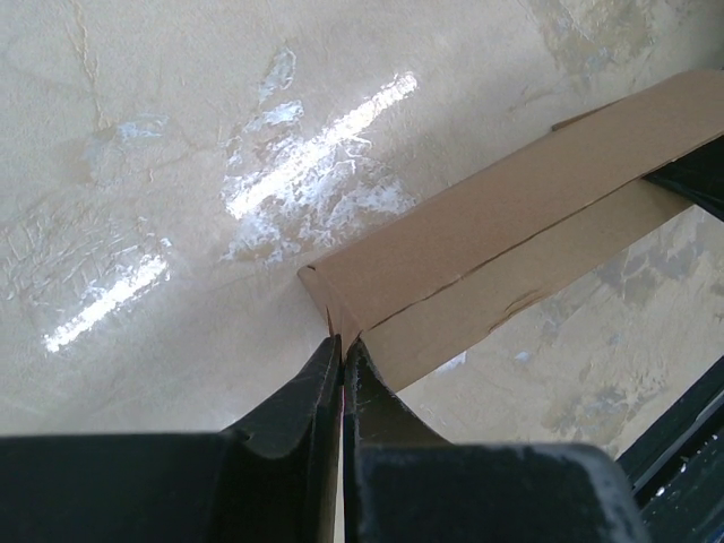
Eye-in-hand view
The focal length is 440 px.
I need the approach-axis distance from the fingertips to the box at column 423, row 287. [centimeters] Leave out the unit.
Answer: 0.6
